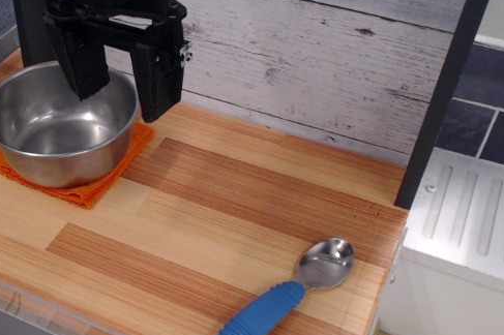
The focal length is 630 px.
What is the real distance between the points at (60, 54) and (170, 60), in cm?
7.7
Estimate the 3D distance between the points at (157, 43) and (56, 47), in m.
0.075
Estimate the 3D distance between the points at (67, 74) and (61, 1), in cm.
4.1
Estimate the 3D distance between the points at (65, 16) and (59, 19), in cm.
0.5
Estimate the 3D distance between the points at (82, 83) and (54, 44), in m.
0.028
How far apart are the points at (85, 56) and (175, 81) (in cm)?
5.9
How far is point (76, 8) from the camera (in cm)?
35.6
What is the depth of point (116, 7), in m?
0.315
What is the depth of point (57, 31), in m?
0.349
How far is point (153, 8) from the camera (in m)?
0.308
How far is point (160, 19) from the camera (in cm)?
30.3
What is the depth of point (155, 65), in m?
0.318
